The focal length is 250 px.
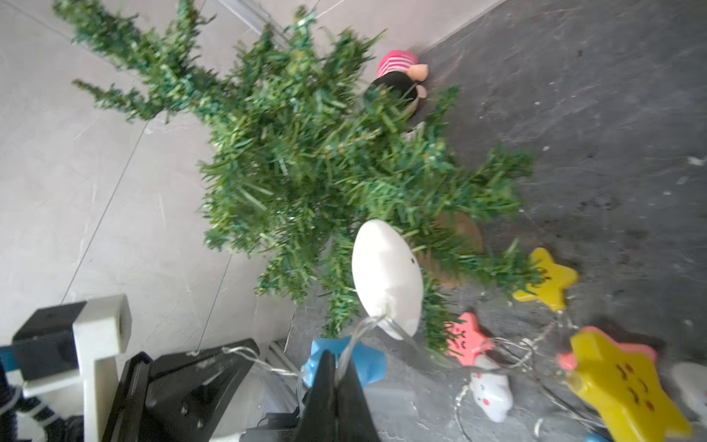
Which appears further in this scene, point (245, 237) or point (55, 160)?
point (55, 160)

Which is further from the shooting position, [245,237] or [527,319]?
[527,319]

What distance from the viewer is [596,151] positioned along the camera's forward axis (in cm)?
26.7

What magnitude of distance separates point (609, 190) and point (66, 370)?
17.85 inches

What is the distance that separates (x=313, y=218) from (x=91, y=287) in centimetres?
52.1

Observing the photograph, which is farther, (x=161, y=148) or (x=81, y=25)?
(x=161, y=148)

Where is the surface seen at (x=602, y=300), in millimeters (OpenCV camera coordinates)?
(243, 68, 228)

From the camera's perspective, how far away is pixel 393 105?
0.569ft

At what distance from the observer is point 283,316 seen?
0.684 metres

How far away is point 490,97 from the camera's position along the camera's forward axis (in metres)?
0.389

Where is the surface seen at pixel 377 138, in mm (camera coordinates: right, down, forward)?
(26, -56, 178)

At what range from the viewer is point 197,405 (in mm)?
202

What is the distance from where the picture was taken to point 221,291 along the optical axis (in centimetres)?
59.3

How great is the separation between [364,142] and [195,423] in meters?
0.242

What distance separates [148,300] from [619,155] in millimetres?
763

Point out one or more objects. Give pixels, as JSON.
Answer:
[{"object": "white cloud lamp", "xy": [386, 275]}]

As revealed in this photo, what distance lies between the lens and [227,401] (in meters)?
0.213

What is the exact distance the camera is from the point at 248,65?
19.3 centimetres
